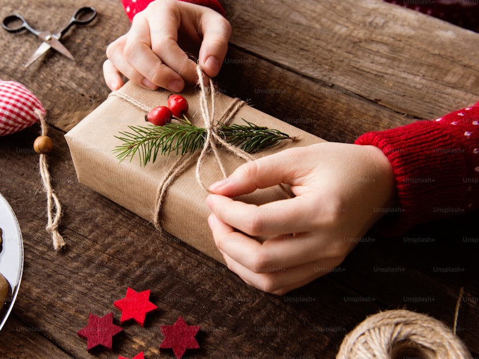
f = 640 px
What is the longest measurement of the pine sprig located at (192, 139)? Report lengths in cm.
13.5 centimetres
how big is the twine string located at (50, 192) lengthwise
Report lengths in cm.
11.7 centimetres
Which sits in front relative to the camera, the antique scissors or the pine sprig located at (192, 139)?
the pine sprig
